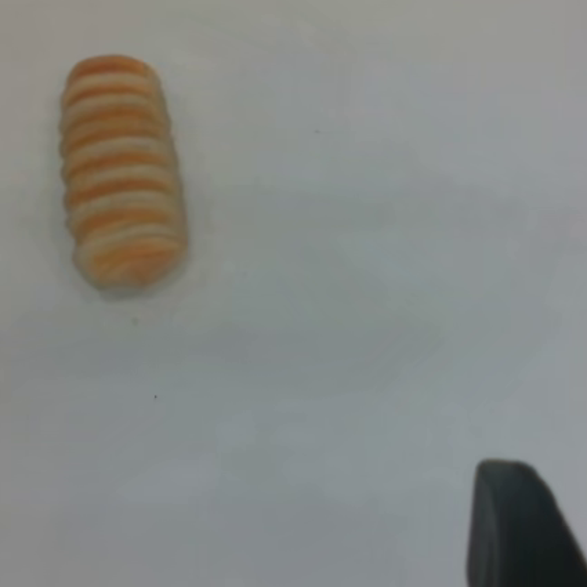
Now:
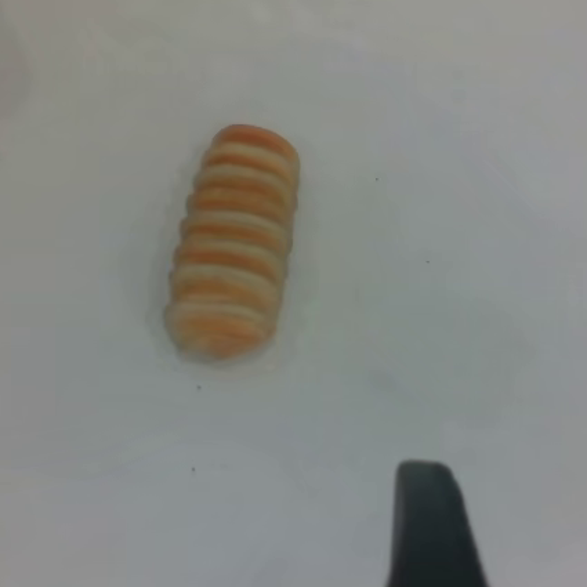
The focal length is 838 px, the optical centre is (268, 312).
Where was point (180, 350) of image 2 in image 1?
[103, 292]
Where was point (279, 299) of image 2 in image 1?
[181, 209]
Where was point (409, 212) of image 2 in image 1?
[282, 94]
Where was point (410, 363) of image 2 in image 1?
[330, 232]
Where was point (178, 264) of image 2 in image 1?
[71, 209]
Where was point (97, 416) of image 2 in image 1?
[42, 379]
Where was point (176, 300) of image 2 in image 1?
[79, 243]
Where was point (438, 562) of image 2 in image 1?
on the gripper
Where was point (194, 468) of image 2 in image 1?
[153, 396]
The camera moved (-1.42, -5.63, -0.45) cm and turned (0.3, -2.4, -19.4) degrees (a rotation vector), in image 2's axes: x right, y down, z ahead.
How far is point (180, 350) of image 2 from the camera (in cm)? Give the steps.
In image 1: (103, 292)
Lens distortion: small
With the camera's turn undone = (103, 292) rotated by (-0.3, 2.4, 19.4) degrees = (154, 249)
Disparity in y = 249 - 350 = -101 px
Pixels from centre = 249 - 312 = -63 px
Depth = (focal length * move down - pixels from centre * move ahead) / disparity = (838 * (-5.63) - (-63) * (-0.45)) / (-101) = (-4717.94 - 28.35) / (-101) = -4746.29 / (-101) = 47.0 cm
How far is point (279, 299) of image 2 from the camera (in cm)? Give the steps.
In image 1: (181, 209)
Lens distortion: small
With the camera's turn undone = (181, 209) rotated by (-0.3, 2.4, 19.4) degrees = (254, 197)
Disparity in y = 197 - 299 = -102 px
Pixels from centre = 197 - 312 = -115 px
Depth = (focal length * move down - pixels from centre * move ahead) / disparity = (838 * (-5.63) - (-115) * (-0.45)) / (-102) = (-4717.94 - 51.75) / (-102) = -4769.69 / (-102) = 46.8 cm
